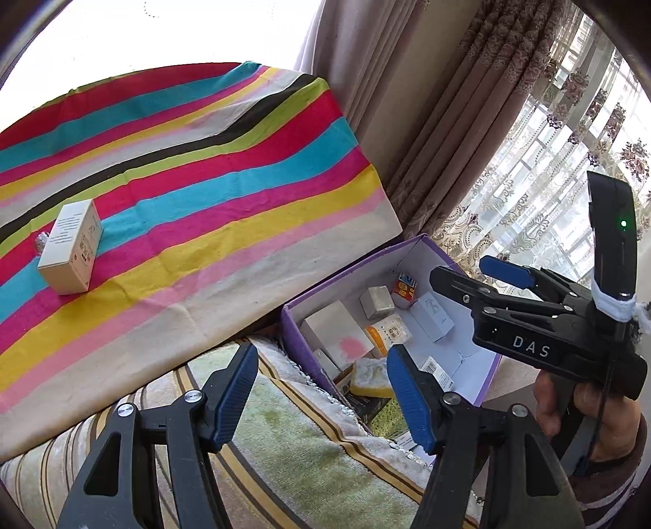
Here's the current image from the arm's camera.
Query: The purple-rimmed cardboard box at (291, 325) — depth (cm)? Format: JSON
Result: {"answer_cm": 23.7}
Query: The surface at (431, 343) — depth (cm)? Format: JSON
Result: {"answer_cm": 41.7}
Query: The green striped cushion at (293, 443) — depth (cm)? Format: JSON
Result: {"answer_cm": 12.2}
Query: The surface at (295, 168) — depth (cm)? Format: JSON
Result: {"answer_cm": 40.6}
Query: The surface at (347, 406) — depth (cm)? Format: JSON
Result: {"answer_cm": 20.3}
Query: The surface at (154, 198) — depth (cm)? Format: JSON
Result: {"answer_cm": 27.8}
